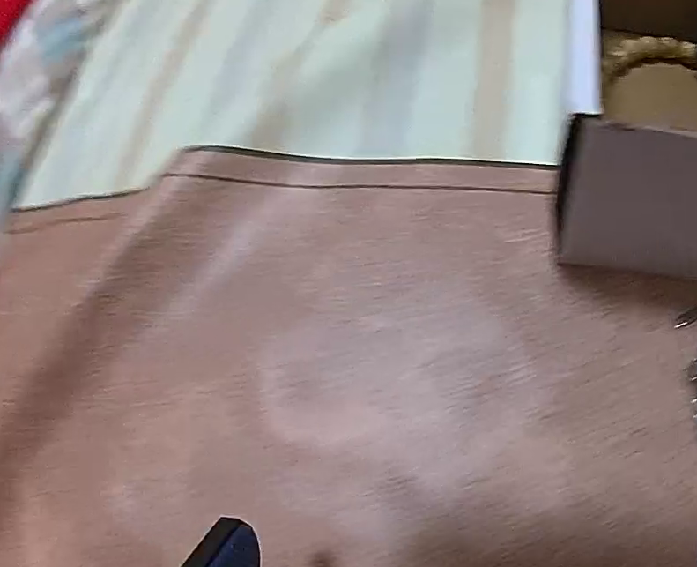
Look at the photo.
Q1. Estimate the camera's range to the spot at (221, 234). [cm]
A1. 19.0 centimetres

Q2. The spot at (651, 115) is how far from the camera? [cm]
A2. 17.0 centimetres

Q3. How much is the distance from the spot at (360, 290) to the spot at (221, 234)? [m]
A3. 0.057 metres

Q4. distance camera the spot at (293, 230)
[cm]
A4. 18.6 centimetres

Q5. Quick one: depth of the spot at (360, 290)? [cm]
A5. 17.1 centimetres

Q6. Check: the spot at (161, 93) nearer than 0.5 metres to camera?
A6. yep

